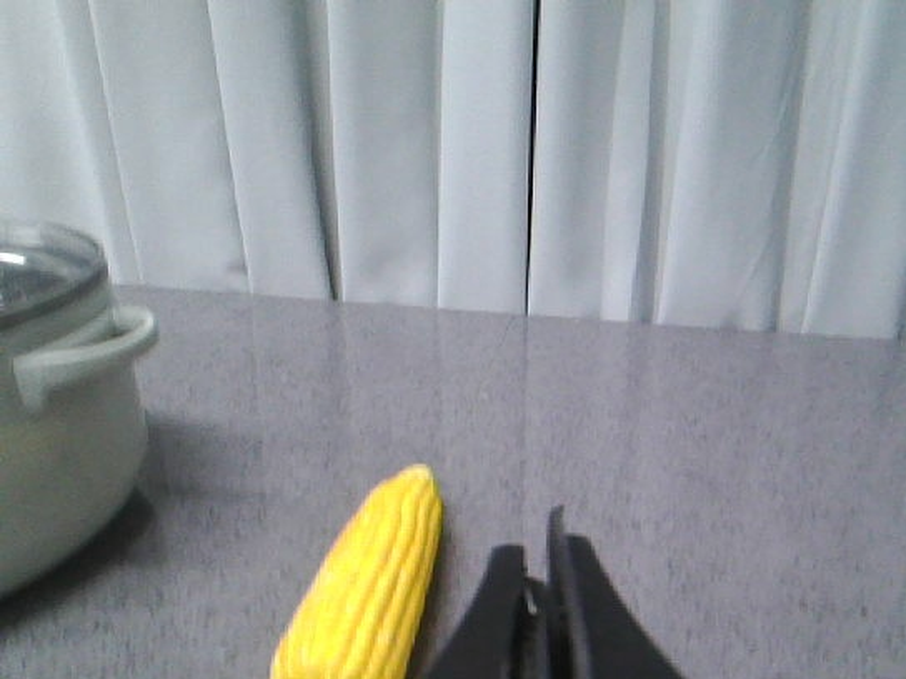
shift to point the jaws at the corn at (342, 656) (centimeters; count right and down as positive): (-7.4, 13.5)
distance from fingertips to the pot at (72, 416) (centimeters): 34.4
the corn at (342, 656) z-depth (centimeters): 30.9
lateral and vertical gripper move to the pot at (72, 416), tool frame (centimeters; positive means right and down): (-21.7, 8.0)
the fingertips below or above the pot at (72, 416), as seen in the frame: below
